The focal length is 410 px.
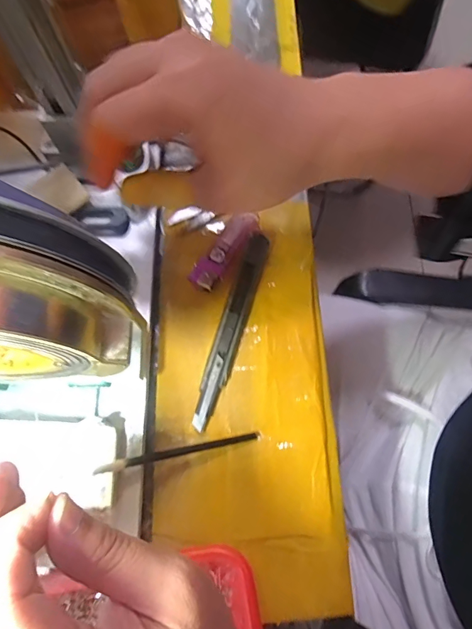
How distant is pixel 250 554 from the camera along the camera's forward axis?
0.855 ft

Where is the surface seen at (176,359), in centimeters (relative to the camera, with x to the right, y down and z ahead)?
(-4.3, 3.7, 30.7)

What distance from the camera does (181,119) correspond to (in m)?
0.21

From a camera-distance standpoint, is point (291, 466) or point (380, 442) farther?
point (380, 442)

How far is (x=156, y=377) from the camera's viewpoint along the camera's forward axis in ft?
1.00

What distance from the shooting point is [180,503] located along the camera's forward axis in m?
0.27

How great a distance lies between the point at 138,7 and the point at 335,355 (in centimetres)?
37.2

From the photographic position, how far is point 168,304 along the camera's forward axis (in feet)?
1.08

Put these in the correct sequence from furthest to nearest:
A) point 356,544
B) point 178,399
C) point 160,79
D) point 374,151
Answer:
1. point 356,544
2. point 178,399
3. point 374,151
4. point 160,79

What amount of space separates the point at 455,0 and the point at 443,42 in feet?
0.42

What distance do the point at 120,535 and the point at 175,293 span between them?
203mm

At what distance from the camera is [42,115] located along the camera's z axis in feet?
1.04

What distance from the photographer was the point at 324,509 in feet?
0.88

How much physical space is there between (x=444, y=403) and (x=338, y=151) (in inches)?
10.99

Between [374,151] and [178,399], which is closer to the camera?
[374,151]

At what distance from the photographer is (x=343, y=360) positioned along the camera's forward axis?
0.47m

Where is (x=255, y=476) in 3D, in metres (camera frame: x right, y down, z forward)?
(0.014, 0.117, 0.276)

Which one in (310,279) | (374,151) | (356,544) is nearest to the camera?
(374,151)

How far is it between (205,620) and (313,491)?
0.462 ft

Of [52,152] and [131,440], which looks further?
[52,152]

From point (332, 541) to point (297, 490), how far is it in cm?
4.1

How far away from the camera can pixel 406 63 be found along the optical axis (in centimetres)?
90.4

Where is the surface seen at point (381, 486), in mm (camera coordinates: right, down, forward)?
(151, 180, 396)
